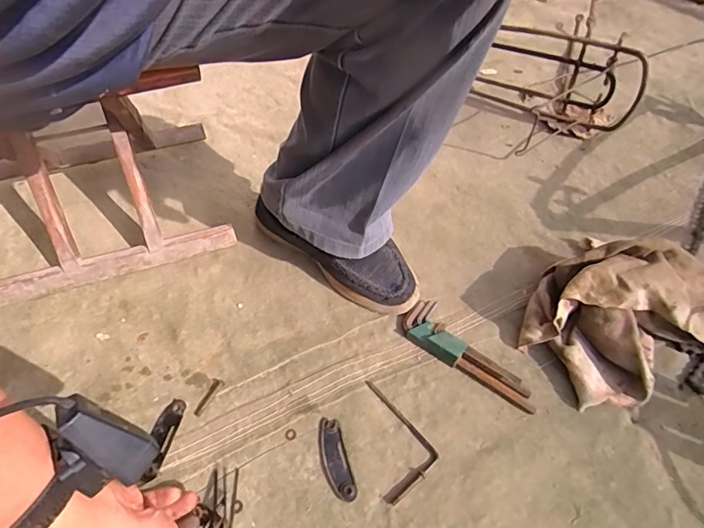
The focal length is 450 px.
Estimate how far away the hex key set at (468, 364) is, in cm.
54.1
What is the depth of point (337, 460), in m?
0.479
